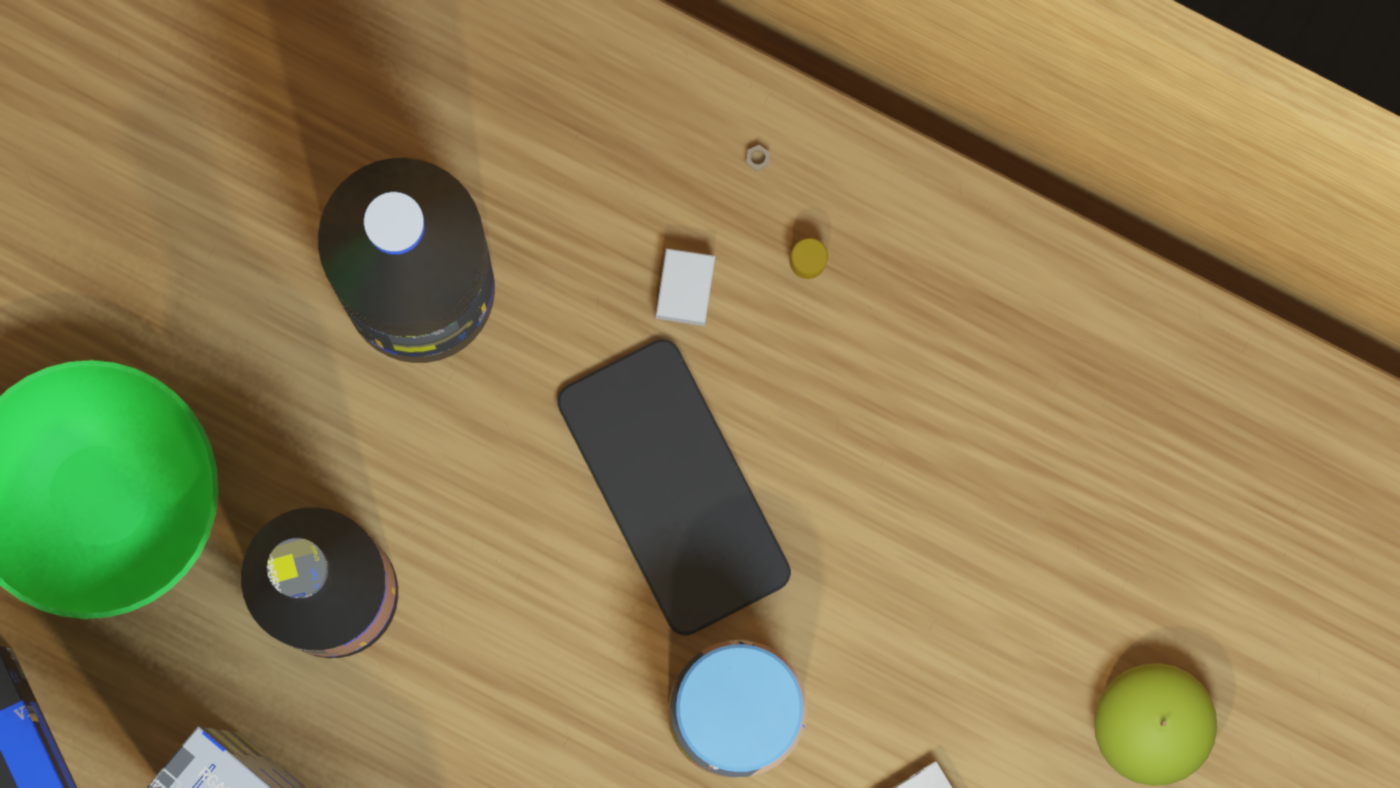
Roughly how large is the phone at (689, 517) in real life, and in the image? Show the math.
Physical span ≈ 16.1 cm
Edges: (610, 363), (737, 610)
Span in pixels = sqrt((737 - 610)^2 + (610 - 363)^2) = 278 px
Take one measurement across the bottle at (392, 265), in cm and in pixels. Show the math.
Physical span ≈ 8.5 cm
Edges: (333, 289), (483, 231)
Span in pixels = sqrt((483 - 333)^2 + (289 - 231)^2) = 161 px
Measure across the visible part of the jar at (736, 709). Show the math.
Physical span ≈ 7.5 cm
Edges: (668, 709), (806, 709)
Span in pixels = 806 - 668 = 138 px
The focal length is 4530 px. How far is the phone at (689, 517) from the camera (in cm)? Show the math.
Distance from the camera = focal length * physical span / span in pixels = 4530 * 16.1 / 278 = 262.3 cm
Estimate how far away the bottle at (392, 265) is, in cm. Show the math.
Distance from the camera = focal length * physical span / span in pixels = 4530 * 8.5 / 161 = 239.2 cm
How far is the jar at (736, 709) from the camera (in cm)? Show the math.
Distance from the camera = focal length * physical span / span in pixels = 4530 * 7.5 / 138 = 246.2 cm
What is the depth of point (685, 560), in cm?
261.0
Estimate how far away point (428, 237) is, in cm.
234.8
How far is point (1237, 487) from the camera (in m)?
2.628
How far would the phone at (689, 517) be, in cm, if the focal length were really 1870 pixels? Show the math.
Distance from the camera = focal length * physical span / span in pixels = 1870 * 16.1 / 278 = 108.3 cm
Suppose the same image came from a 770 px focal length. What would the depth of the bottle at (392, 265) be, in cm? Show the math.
Distance from the camera = focal length * physical span / span in pixels = 770 * 8.5 / 161 = 40.7 cm
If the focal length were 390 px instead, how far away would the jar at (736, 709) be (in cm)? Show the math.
Distance from the camera = focal length * physical span / span in pixels = 390 * 7.5 / 138 = 21.2 cm
